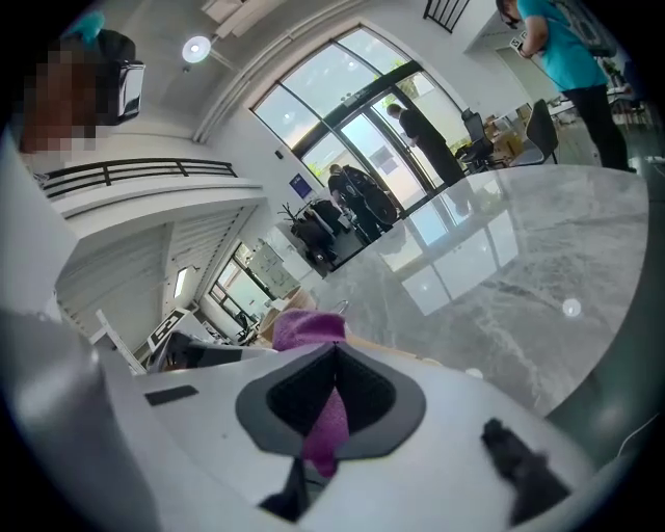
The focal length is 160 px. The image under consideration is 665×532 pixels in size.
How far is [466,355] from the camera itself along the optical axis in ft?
0.429

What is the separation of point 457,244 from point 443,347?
9.17 inches

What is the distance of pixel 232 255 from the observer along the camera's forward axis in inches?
173.87

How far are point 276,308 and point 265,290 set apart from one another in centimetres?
469.2

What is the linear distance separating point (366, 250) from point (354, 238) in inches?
102.10

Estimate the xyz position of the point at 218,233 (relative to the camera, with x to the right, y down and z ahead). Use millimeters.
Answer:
(-2949, -863, 3399)

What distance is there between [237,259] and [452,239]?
5327 mm

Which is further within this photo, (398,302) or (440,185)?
(440,185)

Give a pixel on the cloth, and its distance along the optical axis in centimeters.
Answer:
(308, 327), 15.1 centimeters

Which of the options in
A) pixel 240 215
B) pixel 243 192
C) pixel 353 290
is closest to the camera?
pixel 353 290

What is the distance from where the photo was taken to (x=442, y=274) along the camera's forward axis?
0.259 m

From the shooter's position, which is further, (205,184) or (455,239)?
(205,184)

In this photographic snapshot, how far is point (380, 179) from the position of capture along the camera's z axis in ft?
9.861

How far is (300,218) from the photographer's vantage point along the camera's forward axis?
2.850 m

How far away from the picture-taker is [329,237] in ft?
9.594

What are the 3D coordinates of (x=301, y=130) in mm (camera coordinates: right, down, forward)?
(-743, -3031, 2790)

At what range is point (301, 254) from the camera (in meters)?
3.173

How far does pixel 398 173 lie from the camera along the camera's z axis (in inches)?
114.88
